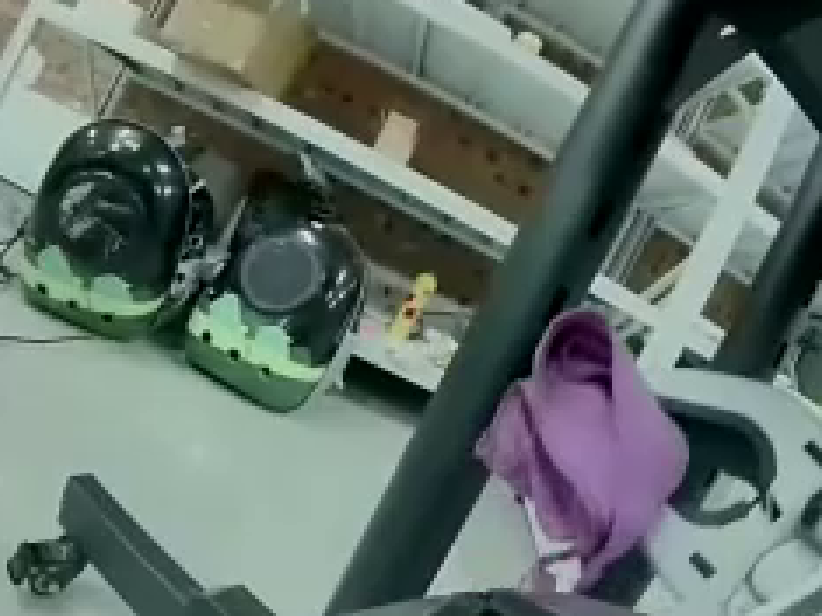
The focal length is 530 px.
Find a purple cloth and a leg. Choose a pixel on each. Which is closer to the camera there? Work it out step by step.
Purple cloth: at (585, 442), depth ≈ 21.3 cm
Leg: at (610, 152), depth ≈ 25.7 cm
Comparison: 21.3 < 25.7
Answer: purple cloth
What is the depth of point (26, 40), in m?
1.063
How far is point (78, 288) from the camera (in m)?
0.860
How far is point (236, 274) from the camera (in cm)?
102.7
